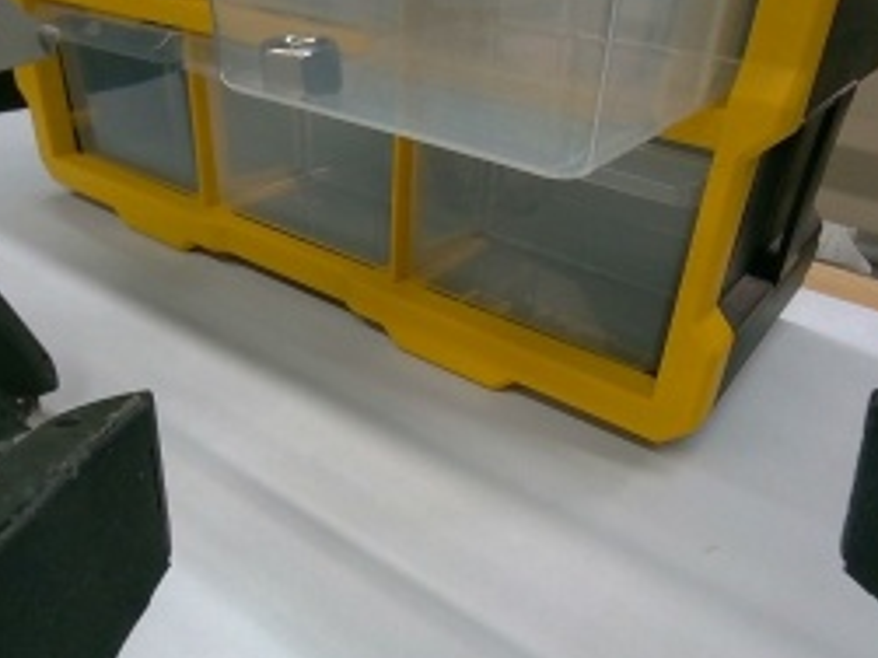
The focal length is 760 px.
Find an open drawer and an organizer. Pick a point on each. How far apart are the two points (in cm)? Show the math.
Open drawer: pixel (487, 61), depth ≈ 16.3 cm
Organizer: pixel (522, 365), depth ≈ 28.2 cm
Gap in the image plane ≈ 6.7 cm
Depth gap = 28.2 − 16.3 = 11.9 cm
Distance = √(gap in the image plane² + depth gap²) = √(6.7² + 11.9²) = 13.7 cm
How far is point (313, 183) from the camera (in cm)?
33.6
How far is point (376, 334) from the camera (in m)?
0.33
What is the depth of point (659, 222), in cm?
24.1
